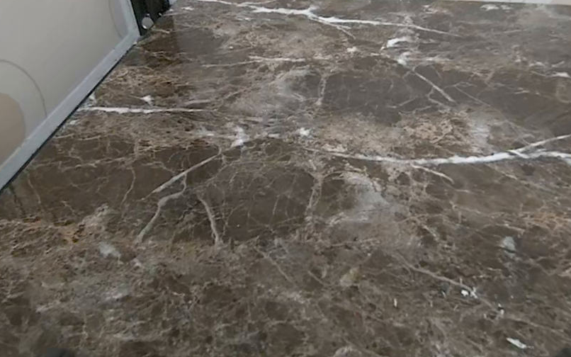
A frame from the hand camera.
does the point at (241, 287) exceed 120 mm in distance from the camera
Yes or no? Yes.
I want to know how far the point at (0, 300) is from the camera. Approx. 253 mm.
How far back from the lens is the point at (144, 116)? Approx. 344 mm.
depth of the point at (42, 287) Approx. 255 mm.
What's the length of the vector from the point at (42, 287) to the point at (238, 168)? Approx. 115 mm.
